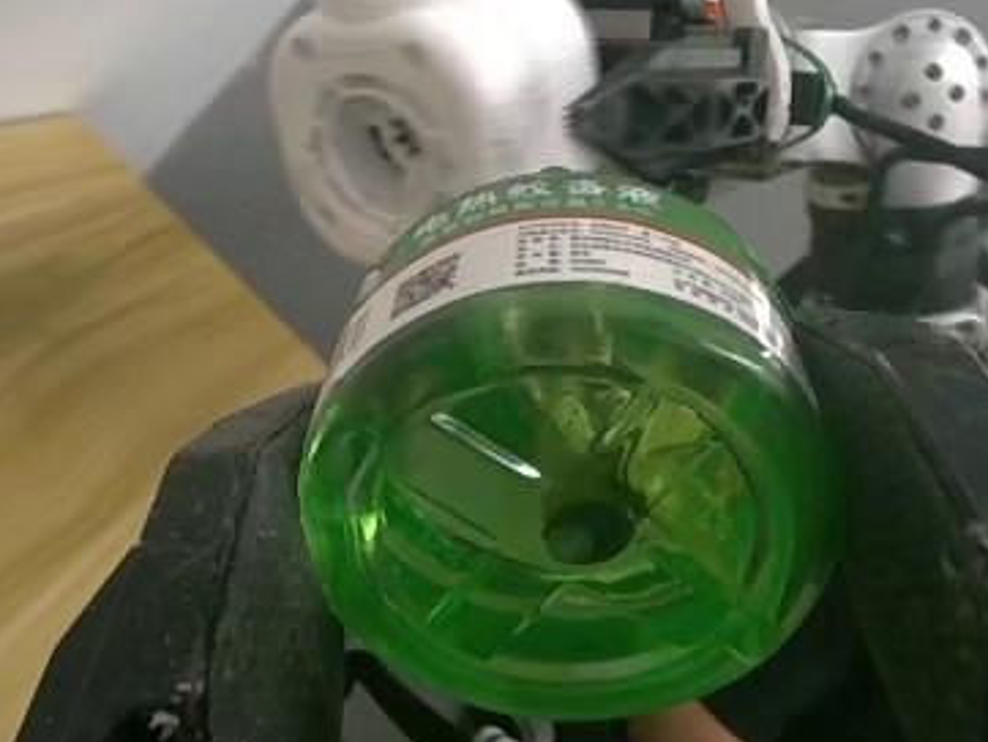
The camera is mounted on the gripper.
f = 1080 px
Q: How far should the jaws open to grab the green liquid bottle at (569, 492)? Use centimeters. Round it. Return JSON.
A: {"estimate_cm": 4}
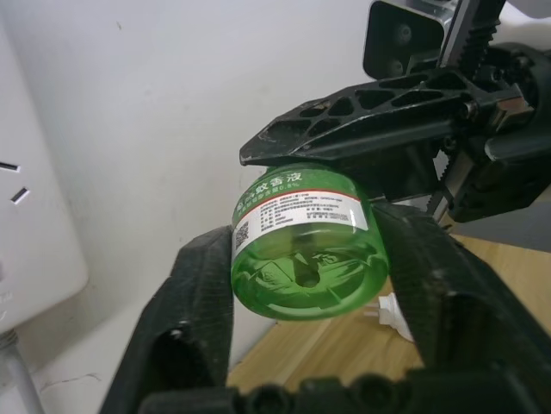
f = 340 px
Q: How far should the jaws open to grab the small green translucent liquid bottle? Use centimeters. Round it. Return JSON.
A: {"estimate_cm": 4}
